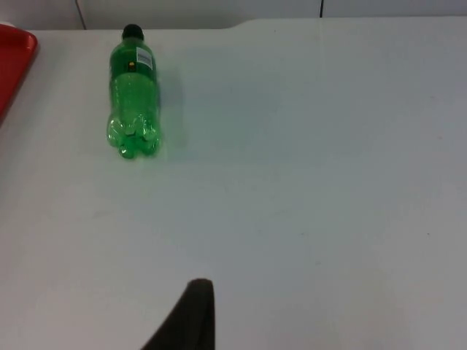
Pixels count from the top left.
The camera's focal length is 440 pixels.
Compared with the red tray located at x=18, y=44, the bottle located at x=133, y=129 sits to the right in the photo.
The way the red tray located at x=18, y=44 must go, vertically in the frame, to land at the bottle located at x=133, y=129 is down.
